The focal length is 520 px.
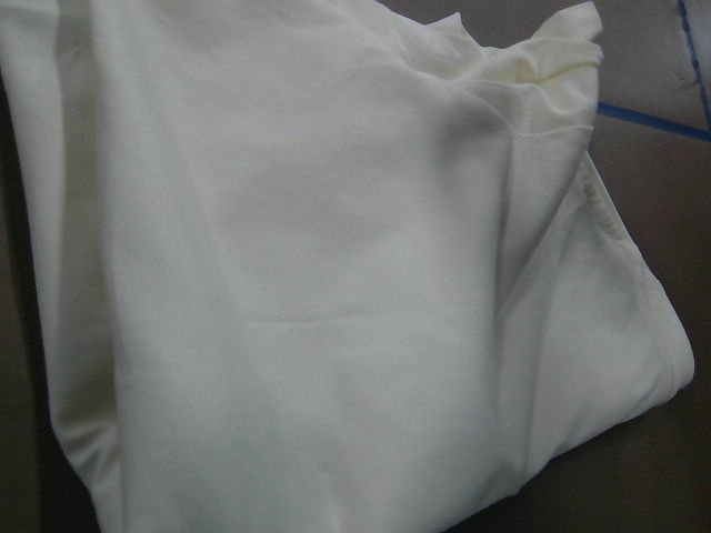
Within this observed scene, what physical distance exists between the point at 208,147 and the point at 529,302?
0.190 metres

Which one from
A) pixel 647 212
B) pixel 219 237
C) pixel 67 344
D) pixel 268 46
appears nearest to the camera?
pixel 67 344

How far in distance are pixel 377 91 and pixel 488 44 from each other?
0.137 meters

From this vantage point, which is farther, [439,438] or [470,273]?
[470,273]

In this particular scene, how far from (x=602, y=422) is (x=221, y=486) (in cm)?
22.4

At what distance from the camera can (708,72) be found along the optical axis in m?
0.484

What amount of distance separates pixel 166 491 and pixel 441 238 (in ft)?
0.482

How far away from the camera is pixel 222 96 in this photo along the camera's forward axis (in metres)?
0.200

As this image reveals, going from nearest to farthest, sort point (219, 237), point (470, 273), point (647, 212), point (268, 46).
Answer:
point (219, 237) < point (268, 46) < point (470, 273) < point (647, 212)

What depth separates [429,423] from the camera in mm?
211

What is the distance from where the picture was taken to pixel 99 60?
0.181 m

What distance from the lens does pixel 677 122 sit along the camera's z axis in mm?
428

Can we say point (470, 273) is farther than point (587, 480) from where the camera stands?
No

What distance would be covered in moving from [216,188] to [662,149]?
0.370 meters

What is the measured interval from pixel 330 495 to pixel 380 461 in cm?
2.3

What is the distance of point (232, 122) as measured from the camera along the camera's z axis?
0.199 meters

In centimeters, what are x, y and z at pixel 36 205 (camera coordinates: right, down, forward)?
(-10.3, -2.0, 16.6)

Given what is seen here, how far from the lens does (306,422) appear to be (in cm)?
19.1

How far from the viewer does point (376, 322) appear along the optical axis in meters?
0.212

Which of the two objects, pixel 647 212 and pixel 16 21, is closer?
pixel 16 21

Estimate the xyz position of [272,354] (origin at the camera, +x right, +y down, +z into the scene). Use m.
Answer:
(-0.031, 0.031, 0.190)

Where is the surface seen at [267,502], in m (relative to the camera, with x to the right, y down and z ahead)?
(-0.031, 0.081, 0.179)

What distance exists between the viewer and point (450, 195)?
240 mm
